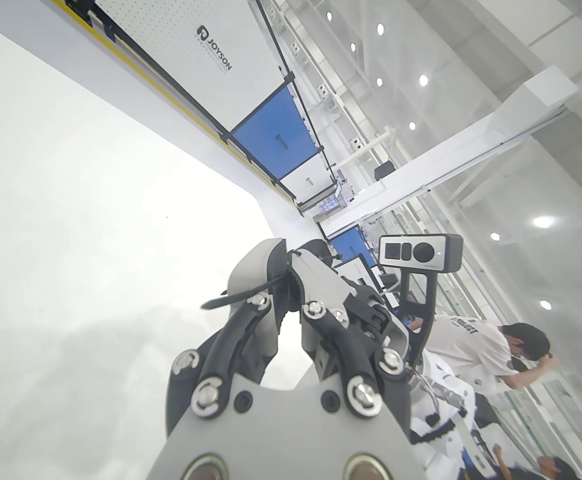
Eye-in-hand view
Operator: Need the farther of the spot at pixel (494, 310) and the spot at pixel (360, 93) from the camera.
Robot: The spot at pixel (360, 93) is more distant.
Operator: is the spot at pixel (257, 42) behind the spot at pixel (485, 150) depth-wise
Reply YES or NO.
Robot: NO
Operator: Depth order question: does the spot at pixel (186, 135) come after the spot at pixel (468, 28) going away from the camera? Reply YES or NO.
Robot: NO
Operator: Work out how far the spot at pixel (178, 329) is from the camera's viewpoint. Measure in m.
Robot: The spot at pixel (178, 329) sits about 0.26 m away.
